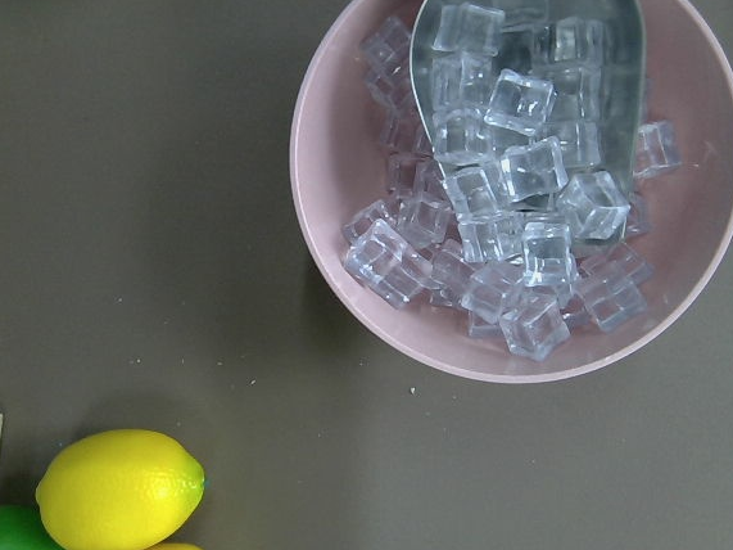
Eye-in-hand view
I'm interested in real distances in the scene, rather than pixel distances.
The spot at pixel x=93, y=377 and the spot at pixel x=555, y=406: distance?
roughly 288 mm

Estimate depth: the spot at pixel x=407, y=388.
roughly 366 mm

Would you say the spot at pixel x=51, y=337 is behind the spot at pixel x=449, y=53, depth-wise, from the camera's view? Answer yes or no.
yes

Can you tell how far the spot at pixel x=555, y=406 is from the camera?
roughly 360 mm

Please determine how far apart the spot at pixel x=396, y=251 and the spot at pixel x=449, y=53 are.
roughly 97 mm

